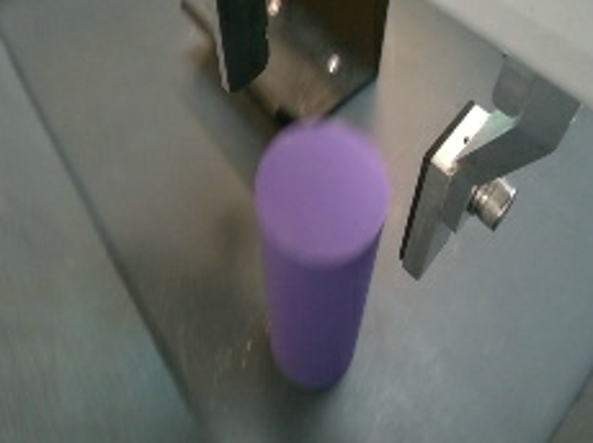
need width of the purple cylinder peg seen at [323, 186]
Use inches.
1.6 inches

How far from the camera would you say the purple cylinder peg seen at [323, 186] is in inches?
5.9 inches

